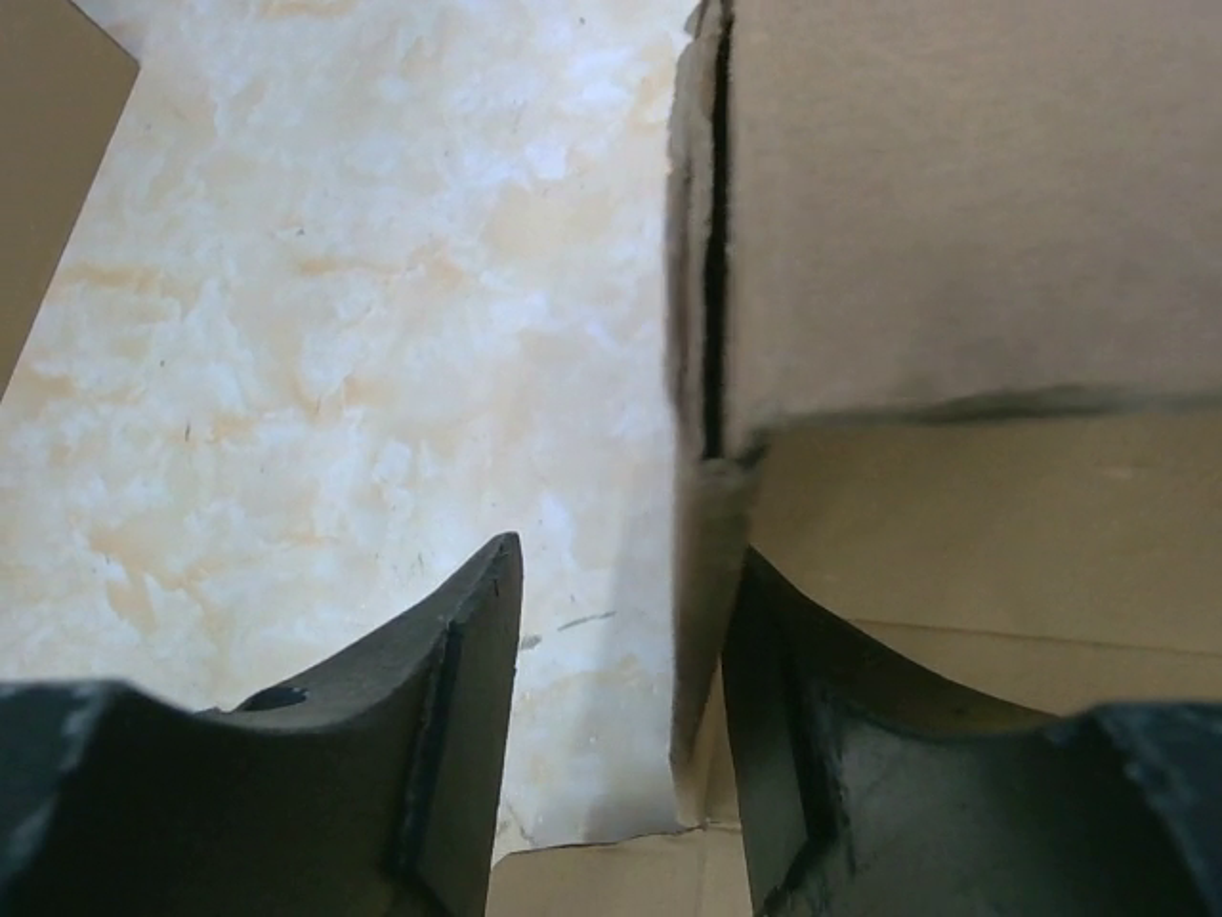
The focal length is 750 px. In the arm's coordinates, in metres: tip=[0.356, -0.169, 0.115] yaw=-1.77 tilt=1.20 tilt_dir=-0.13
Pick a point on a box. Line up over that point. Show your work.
Box: at (65, 77)
Spot straight below the gripper: (680, 612)
Offset right in the picture ~ -0.249 m
Offset up in the picture ~ 0.221 m
Picture right, in the arm's axes = (cos(yaw), sin(yaw)) = (cos(-1.77), sin(-1.77)) = (-0.198, -0.980)
Picture up, in the arm's axes = (-sin(yaw), cos(yaw)) = (0.980, -0.198)
Move = offset right * picture right + offset up * picture up = -0.249 * (-0.198, -0.980) + 0.221 * (0.980, -0.198) = (0.266, 0.200) m
Goal = tip + move = (0.356, -0.169) + (0.266, 0.200) = (0.622, 0.031) m
Length of the move = sqrt(0.266**2 + 0.200**2) = 0.333 m
Lined up before the move (within 0.02 m)? 0.333 >= 0.02, so no
